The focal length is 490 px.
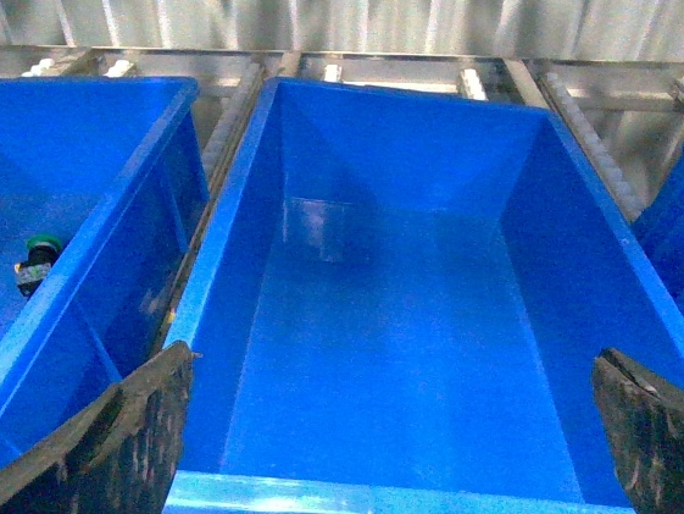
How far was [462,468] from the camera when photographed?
1.361 ft

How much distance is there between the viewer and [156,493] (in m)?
0.09

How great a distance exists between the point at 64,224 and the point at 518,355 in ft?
1.89

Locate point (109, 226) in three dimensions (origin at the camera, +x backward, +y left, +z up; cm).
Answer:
(-37.0, 17.8, 2.3)

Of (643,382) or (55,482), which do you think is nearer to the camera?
(55,482)

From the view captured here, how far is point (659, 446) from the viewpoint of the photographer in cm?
8.1

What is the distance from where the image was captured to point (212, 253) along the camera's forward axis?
366mm

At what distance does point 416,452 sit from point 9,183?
62.7cm

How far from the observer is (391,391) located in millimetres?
462

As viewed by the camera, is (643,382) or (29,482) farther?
(643,382)

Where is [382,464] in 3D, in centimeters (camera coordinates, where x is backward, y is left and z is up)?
(-40.8, -3.4, -17.3)

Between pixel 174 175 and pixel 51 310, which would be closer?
pixel 51 310

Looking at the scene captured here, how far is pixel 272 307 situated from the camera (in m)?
0.53

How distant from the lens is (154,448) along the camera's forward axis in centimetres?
8.4

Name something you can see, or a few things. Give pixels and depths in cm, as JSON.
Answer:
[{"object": "notched bin", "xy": [379, 508], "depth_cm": 21.7}, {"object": "green button", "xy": [38, 249], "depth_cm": 54.0}]

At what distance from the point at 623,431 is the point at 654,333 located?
0.31m

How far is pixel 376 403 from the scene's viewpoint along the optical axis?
0.45 metres

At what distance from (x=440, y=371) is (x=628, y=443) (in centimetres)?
40.9
